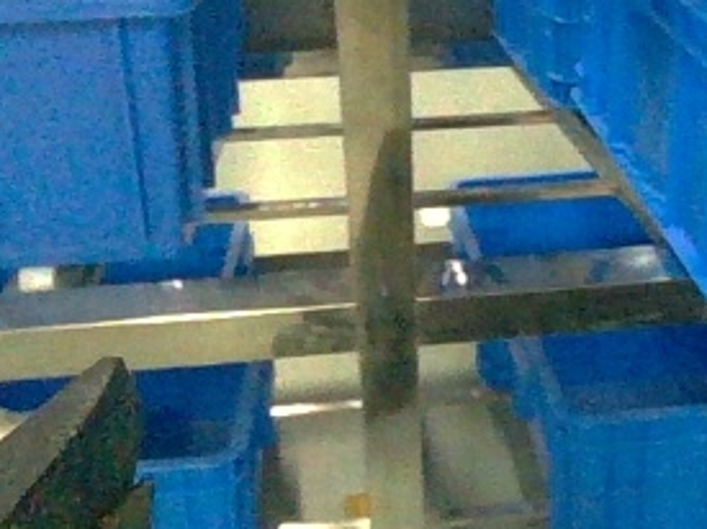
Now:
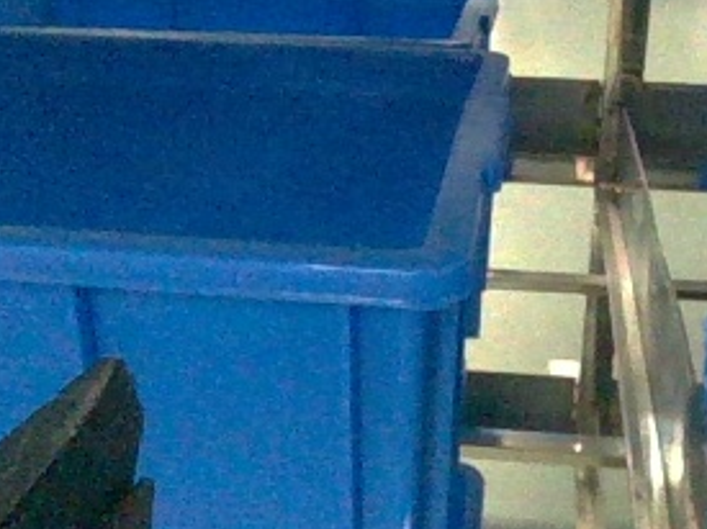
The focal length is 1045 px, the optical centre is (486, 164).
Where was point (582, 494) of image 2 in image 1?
hidden
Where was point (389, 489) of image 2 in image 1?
[160, 155]
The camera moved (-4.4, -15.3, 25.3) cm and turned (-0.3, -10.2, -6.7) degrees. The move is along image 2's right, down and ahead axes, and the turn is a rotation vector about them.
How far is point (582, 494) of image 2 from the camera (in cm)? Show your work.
Match in image 1: hidden, so can't triangulate
Estimated depth ≈ 122.2 cm
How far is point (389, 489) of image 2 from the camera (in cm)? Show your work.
Match in image 1: (160, 155)
Lens distortion: small
With the camera's turn undone = (160, 155) rotated by (0.3, 10.2, 6.7) degrees = (358, 124)
Shift in y = 124 - 489 = -365 px
Pixels from centre = 124 - 164 = -40 px
Depth = (focal length * move down - pixels from centre * move ahead) / shift = (1045 * (-15.3) - (-40) * 25.3) / (-365) = (-15988.5 - (-1012)) / (-365) = -14976.5 / (-365) = 41.0 cm
